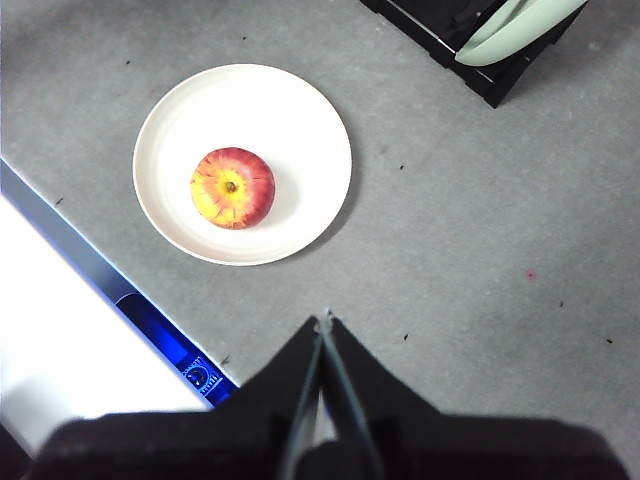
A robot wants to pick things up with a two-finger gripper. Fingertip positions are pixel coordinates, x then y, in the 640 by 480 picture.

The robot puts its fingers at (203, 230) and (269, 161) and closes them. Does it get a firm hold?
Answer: Yes

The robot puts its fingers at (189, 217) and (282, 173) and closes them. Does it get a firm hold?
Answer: Yes

